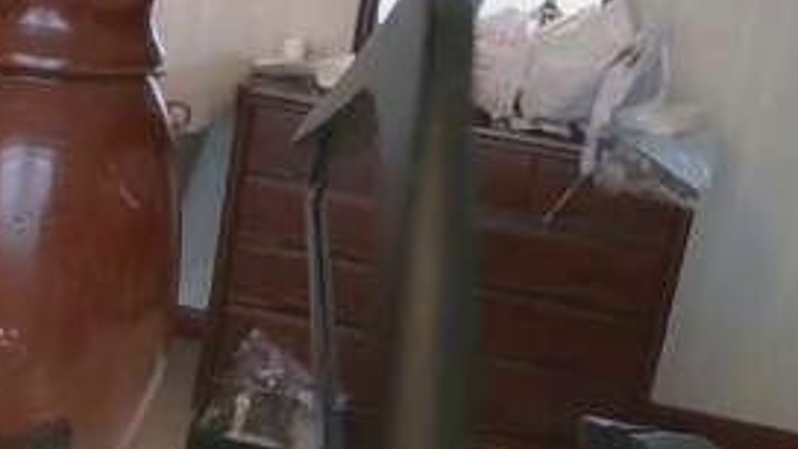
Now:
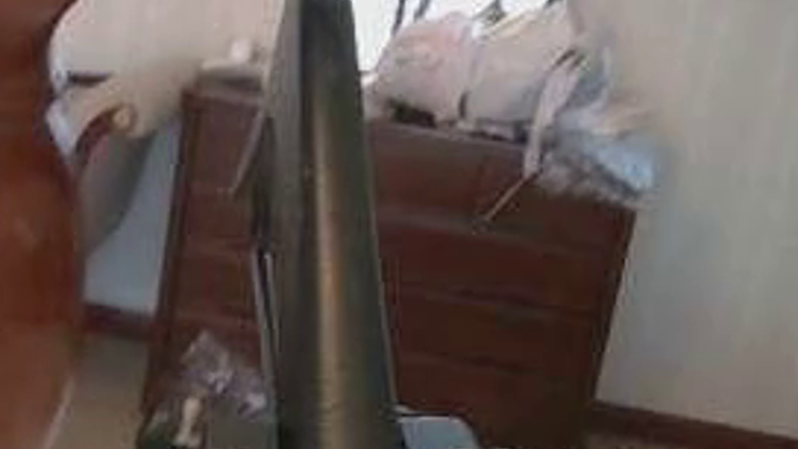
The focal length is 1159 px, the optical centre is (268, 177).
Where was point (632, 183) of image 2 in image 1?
[690, 183]
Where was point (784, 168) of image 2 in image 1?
out of view
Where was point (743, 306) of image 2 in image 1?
out of view
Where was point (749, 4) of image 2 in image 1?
out of view
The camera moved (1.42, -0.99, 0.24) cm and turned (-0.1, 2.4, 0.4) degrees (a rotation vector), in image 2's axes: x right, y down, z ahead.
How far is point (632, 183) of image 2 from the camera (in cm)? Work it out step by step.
In image 1: (690, 183)
Lens distortion: small
Corrected for the turn = (690, 183) rotated by (0.1, -2.4, -0.4) degrees = (636, 178)
Disparity in y = 178 − 183 = -5 px, too small to triangulate
Estimated depth ≈ 279.5 cm
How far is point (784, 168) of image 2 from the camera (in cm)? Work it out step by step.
In image 1: out of view, so can't triangulate
Estimated depth ≈ 324.9 cm
